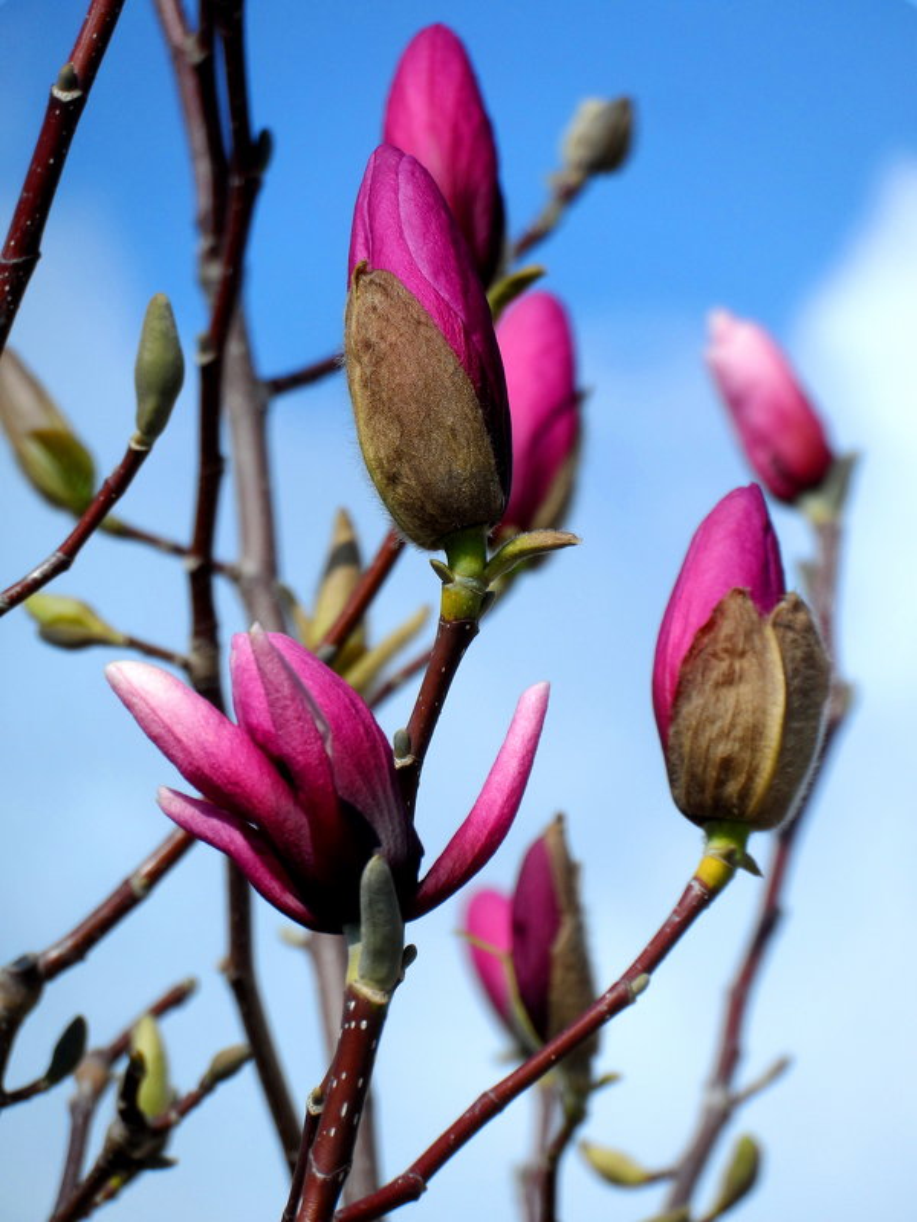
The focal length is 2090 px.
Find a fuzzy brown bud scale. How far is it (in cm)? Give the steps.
Position in the image: (416, 414)
Edge pixels: (364, 265), (456, 530)
Size in pixels = √((456 - 364)² + (530 - 265)²) = 281 px
Physical size ≈ 4.0 cm
Depth = focal length × physical size / size in pixels = 2090 × 4.0 / 281 = 29.8 cm
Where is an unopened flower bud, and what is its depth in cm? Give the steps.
Position in the image: (422, 359)
Edge pixels: (388, 145), (453, 533)
Size in pixels = √((453 - 388)² + (533 - 145)²) = 393 px
Physical size ≈ 5.7 cm
Depth = focal length × physical size / size in pixels = 2090 × 5.7 / 393 = 30.3 cm
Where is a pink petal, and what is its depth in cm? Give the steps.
Position in the image: (431, 272)
Edge pixels: (373, 153), (508, 483)
Size in pixels = √((508 - 373)² + (483 - 153)²) = 357 px
Physical size ≈ 5.2 cm
Depth = focal length × physical size / size in pixels = 2090 × 5.2 / 357 = 30.4 cm
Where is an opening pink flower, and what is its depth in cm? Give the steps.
Position in the image: (312, 781)
Edge pixels: (110, 683), (492, 851)
Size in pixels = √((492 - 110)² + (851 - 683)²) = 417 px
Physical size ≈ 5.6 cm
Depth = focal length × physical size / size in pixels = 2090 × 5.6 / 417 = 28.1 cm
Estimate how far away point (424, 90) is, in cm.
37.9
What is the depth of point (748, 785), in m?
0.32
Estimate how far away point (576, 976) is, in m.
0.41
